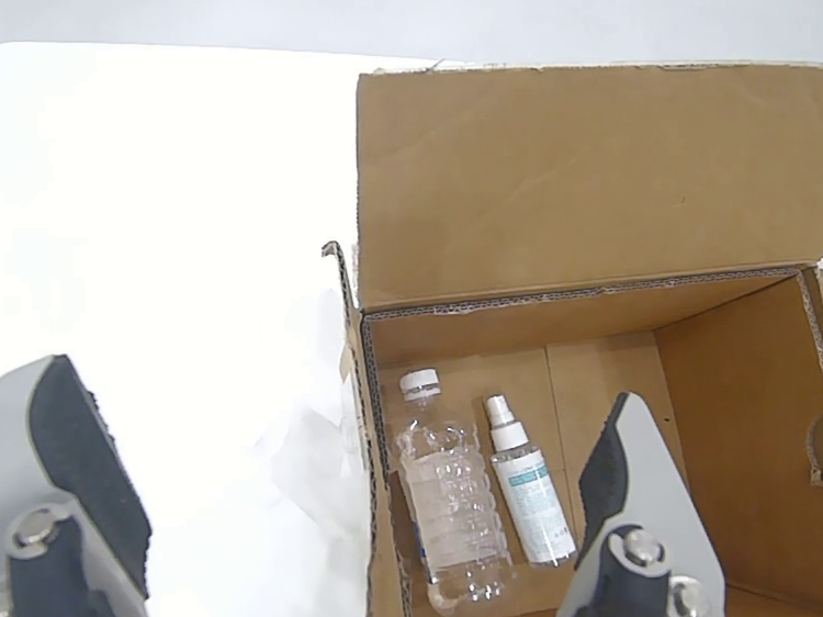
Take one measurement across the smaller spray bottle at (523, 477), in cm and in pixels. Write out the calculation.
True span ~ 14.0 cm
Edge pixels: (493, 395), (556, 565)
Apparent span = sqrt((556 - 493)**2 + (565 - 395)**2) = 181 px
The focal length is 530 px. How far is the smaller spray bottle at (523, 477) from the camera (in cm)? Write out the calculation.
Depth = focal length * true span / apparent span = 530 * 14.0 / 181 = 41.0 cm
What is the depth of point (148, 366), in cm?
43.7
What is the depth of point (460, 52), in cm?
123.5
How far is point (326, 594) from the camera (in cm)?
42.1
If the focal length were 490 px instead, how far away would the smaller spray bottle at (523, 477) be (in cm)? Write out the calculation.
Depth = focal length * true span / apparent span = 490 * 14.0 / 181 = 37.9 cm
